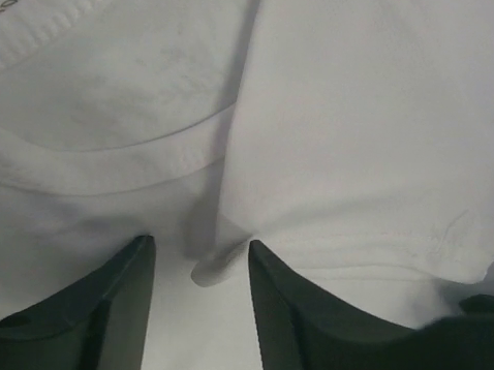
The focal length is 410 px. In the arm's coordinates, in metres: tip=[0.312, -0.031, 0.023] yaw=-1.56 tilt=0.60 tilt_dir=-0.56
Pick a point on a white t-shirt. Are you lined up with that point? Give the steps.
White t-shirt: at (84, 123)
Where the gripper would land if lowered vertically: (190, 238)
Error right in the picture ~ -0.035 m
Error up in the picture ~ 0.046 m
Picture right, in the arm's axes = (cos(yaw), sin(yaw)) = (cos(-1.56), sin(-1.56)) = (0.011, -1.000)
Picture up, in the arm's axes = (-sin(yaw), cos(yaw)) = (1.000, 0.011)
Move = error right * picture right + error up * picture up = -0.035 * (0.011, -1.000) + 0.046 * (1.000, 0.011) = (0.046, 0.036) m
New position = tip + move = (0.312, -0.031) + (0.046, 0.036) = (0.358, 0.005) m
Length of the move = sqrt(0.046**2 + 0.036**2) = 0.058 m
Lined up (within 0.02 m)? 0.058 >= 0.02, so no
